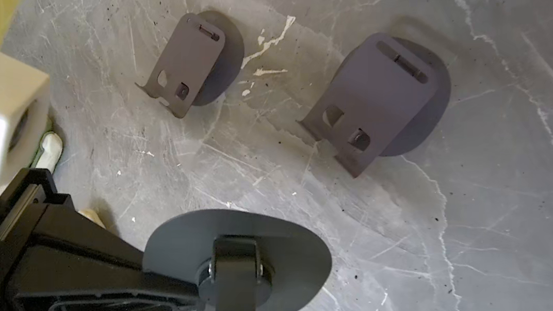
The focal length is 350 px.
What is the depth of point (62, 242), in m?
0.150
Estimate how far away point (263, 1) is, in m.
0.314
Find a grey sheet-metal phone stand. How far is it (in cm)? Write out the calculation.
Pixel: (379, 110)
Edges: (334, 147), (432, 52)
Apparent span = sqrt((432 - 334)^2 + (147 - 52)^2) = 136 px
True span: about 9.5 cm
Depth = focal length * true span / apparent span = 350 * 9.5 / 136 = 24.4 cm
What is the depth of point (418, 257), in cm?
24.5
